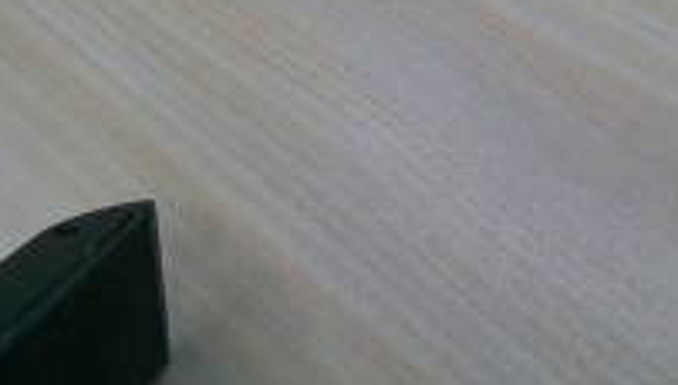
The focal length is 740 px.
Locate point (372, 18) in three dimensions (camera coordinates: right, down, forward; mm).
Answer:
(6, -29, 124)

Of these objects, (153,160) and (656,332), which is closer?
(656,332)

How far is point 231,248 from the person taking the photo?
109 millimetres

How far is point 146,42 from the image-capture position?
127 millimetres

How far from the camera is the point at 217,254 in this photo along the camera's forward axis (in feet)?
0.357

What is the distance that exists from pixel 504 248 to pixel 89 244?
0.184 ft

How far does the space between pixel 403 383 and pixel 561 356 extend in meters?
0.022

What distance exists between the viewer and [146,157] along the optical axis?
0.385ft

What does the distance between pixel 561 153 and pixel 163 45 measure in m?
0.068

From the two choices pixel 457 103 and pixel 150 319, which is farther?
pixel 457 103

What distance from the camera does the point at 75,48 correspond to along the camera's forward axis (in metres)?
0.129

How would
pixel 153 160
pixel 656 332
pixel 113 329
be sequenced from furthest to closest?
pixel 153 160 → pixel 656 332 → pixel 113 329

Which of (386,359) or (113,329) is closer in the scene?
(113,329)

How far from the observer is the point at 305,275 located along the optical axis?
0.106 meters

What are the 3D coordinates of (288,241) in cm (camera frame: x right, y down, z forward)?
(-0.7, 0.7, 10.8)

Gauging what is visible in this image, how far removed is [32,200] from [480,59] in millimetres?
72

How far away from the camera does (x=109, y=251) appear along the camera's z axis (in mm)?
73

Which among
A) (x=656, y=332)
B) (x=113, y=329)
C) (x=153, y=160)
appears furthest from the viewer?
(x=153, y=160)

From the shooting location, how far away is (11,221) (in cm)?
11.6

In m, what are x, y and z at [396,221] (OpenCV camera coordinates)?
(0.009, 0.004, 0.108)

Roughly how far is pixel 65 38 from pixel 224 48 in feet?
0.089

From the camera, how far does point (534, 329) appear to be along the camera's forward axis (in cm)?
9.8

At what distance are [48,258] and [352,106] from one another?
57 mm
